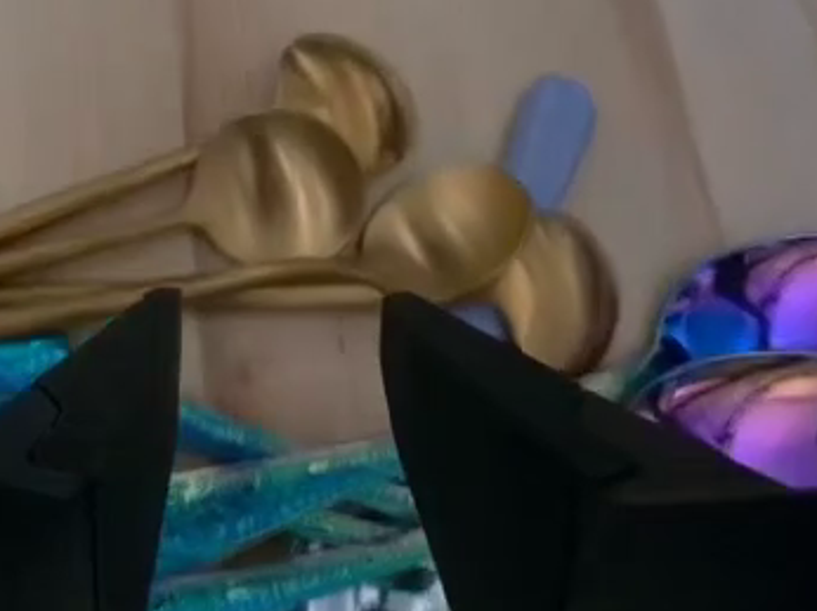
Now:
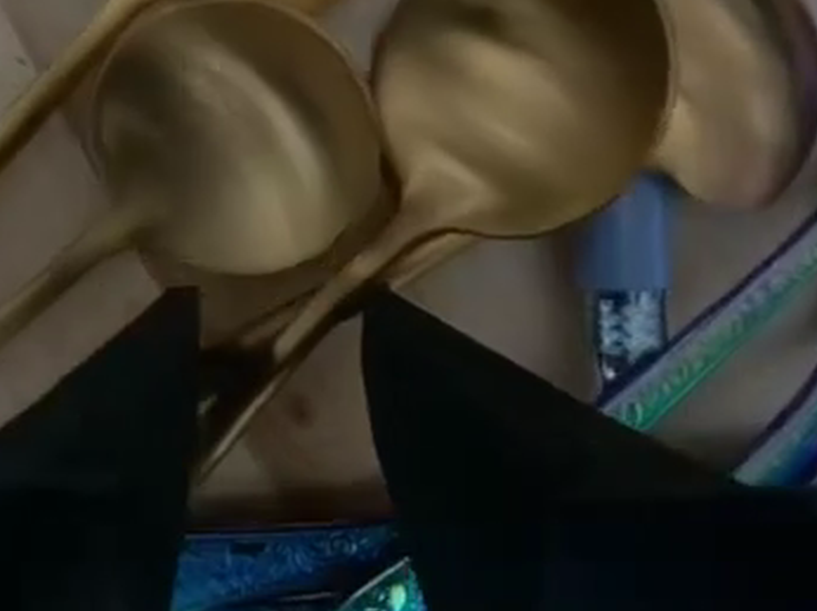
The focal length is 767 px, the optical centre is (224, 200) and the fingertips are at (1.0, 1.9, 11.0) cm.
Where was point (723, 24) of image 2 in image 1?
[563, 255]
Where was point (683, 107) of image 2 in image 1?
[526, 279]
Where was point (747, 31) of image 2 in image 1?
[577, 271]
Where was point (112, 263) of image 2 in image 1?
[174, 236]
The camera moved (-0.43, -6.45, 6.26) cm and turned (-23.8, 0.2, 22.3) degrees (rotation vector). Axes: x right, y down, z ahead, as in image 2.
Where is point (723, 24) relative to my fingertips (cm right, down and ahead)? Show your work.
Match in image 1: (563, 255)
Lens distortion: small
Corrected for the turn = (563, 255) rotated by (23.8, -0.2, -22.3) degrees = (522, -217)
Parallax in y = -217 - 24 = -241 px
Pixels from centre = -217 - 200 = -417 px
Depth = (focal length * move down - pixels from centre * move ahead) / parallax = (767 * (-6.45) - (-417) * 6.26) / (-241) = (-4947.15 - (-2610.42)) / (-241) = -2336.73 / (-241) = 9.7 cm
Right of the camera = (x - centre x) * depth / focal length = (723 - 224) * 9.7 / 767 = 6.3 cm
Down from the camera = (y - centre y) * depth / focal length = (24 - 200) * 9.7 / 767 = -2.2 cm
From the fingertips = (right, down, depth) - fingertips = (6.3, -2.2, 9.7) - (1.0, 1.9, 11.0) = (5.3, -4.1, -1.3) cm
Would the fingertips close on that exact spot? no
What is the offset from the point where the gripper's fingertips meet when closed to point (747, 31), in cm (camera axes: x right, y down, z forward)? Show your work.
Match in image 1: (577, 271)
Lens distortion: small
Corrected for the turn = (577, 271) rotated by (23.8, -0.2, -22.3) degrees = (540, -205)
Parallax in y = -205 - 31 = -236 px
Pixels from centre = -205 - 200 = -405 px
Depth = (focal length * move down - pixels from centre * move ahead) / parallax = (767 * (-6.45) - (-405) * 6.26) / (-236) = (-4947.15 - (-2535.3)) / (-236) = -2411.85 / (-236) = 10.2 cm
Right of the camera ≈ 7.1 cm
Down from the camera ≈ -2.3 cm
From the fingertips = (right, down, depth) - fingertips = (7.1, -2.3, 10.2) - (1.0, 1.9, 11.0) = (6.1, -4.2, -0.8) cm
Would the fingertips close on that exact spot? no
